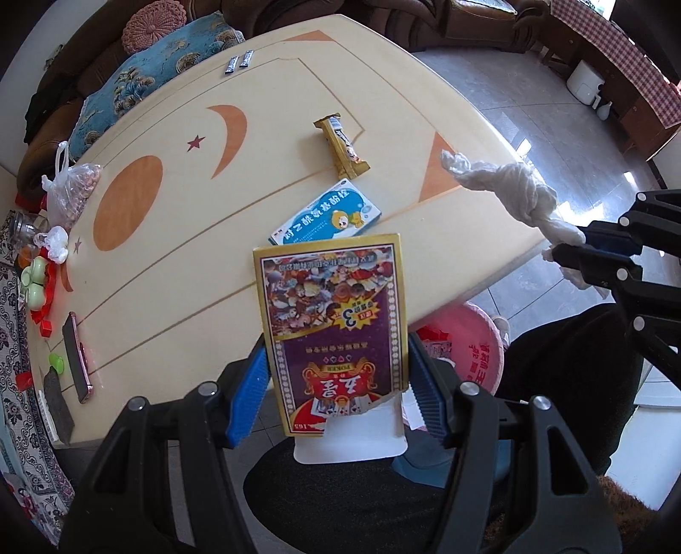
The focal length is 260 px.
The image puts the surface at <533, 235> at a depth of 284 mm.
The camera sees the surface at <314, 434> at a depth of 106 mm.
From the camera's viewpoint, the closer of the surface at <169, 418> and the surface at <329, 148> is the surface at <169, 418>.
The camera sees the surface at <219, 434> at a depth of 61 mm.
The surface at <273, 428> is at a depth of 682 mm.
